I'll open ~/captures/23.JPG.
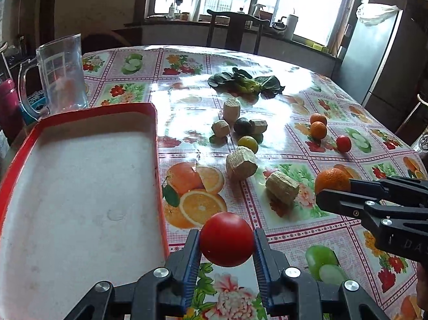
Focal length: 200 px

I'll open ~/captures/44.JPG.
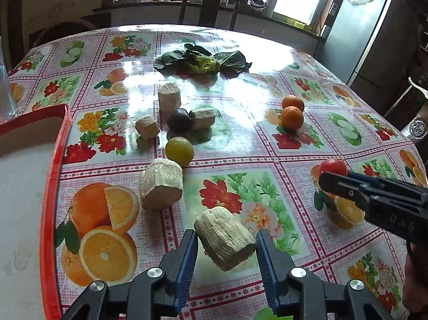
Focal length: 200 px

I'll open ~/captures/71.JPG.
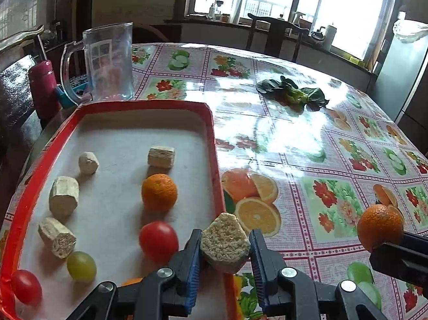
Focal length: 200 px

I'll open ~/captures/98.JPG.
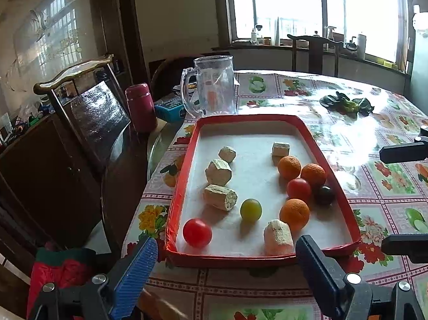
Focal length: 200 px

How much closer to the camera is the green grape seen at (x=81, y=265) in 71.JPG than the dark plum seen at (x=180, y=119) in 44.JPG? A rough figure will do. 3 inches
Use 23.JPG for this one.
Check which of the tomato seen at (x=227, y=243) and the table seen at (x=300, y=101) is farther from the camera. the table
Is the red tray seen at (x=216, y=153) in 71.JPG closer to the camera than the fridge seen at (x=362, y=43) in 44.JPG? yes
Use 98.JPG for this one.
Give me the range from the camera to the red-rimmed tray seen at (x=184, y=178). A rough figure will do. 11 inches
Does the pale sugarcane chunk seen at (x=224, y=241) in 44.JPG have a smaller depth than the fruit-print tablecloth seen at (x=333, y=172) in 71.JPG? yes
